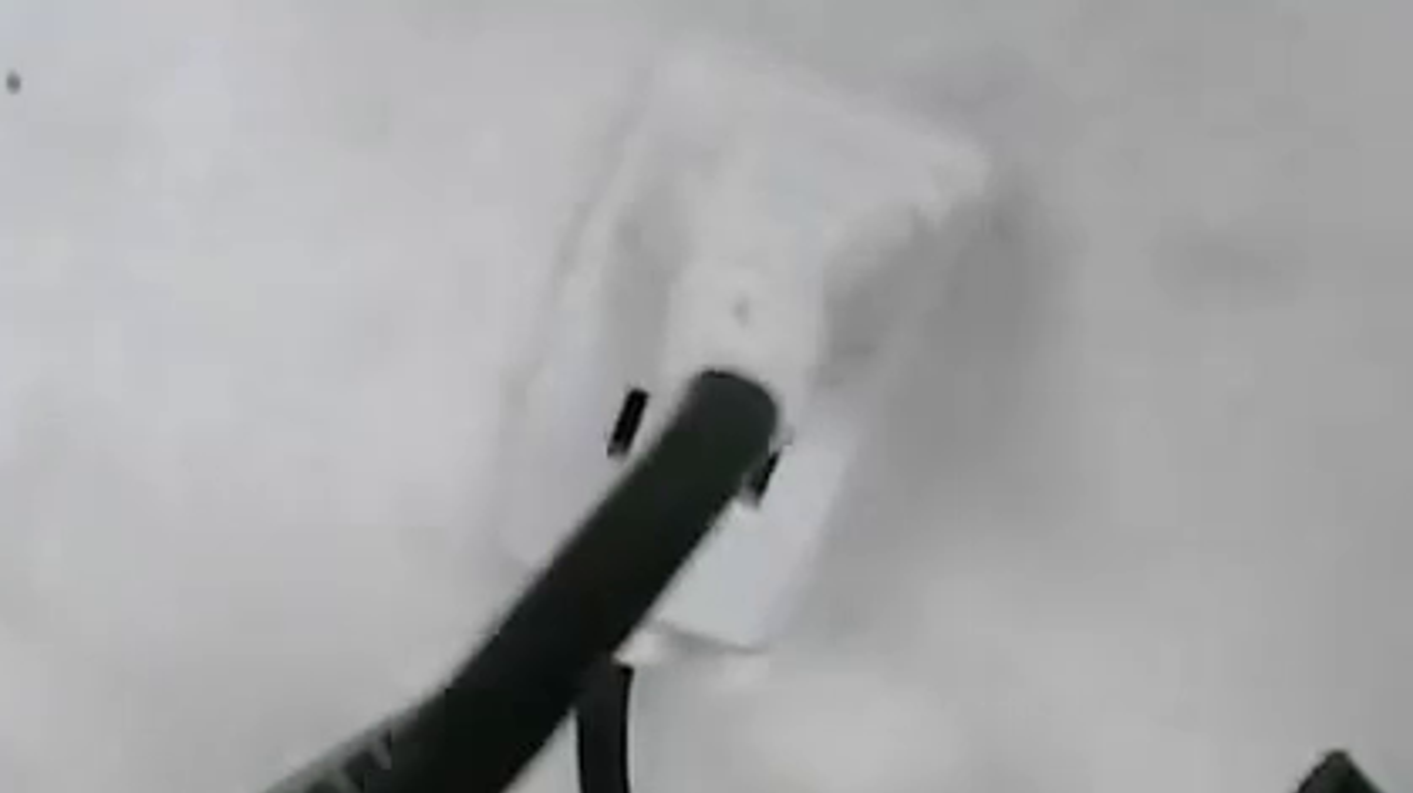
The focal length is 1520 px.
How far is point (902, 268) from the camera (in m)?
0.15
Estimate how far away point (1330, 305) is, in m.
0.14
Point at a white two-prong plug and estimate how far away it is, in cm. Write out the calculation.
Position in the image: (767, 237)
Opposite edges: (565, 269), (872, 410)
Apparent span = √((872 - 565)² + (410 - 269)²) = 338 px
Real span ≈ 3.4 cm
Distance from the camera = focal length × real span / apparent span = 1520 × 3.4 / 338 = 15.3 cm
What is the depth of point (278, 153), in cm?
15.3
